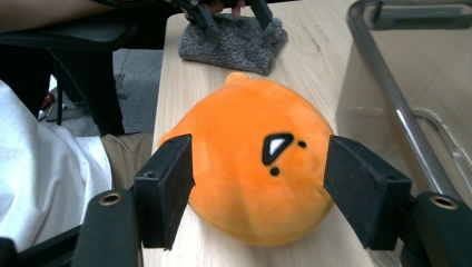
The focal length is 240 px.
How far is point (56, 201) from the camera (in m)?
0.277
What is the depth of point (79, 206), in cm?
30.8
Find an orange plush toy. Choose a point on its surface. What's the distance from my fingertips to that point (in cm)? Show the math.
Where the fingertips would meet: pixel (255, 147), depth: about 11.2 cm
Orange plush toy: pixel (259, 130), depth: about 16.3 cm
Forward = object depth - fingertip depth = 16.3 - 11.2 = 5.1 cm
Right of the fingertips: about 0.7 cm
Down from the fingertips: about -0.8 cm
Distance = sqrt(forward^2 + right^2 + down^2) = sqrt(5.1^2 + 0.7^2 + (-0.8)^2) = 5.2 cm
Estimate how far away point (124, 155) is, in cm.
38.3
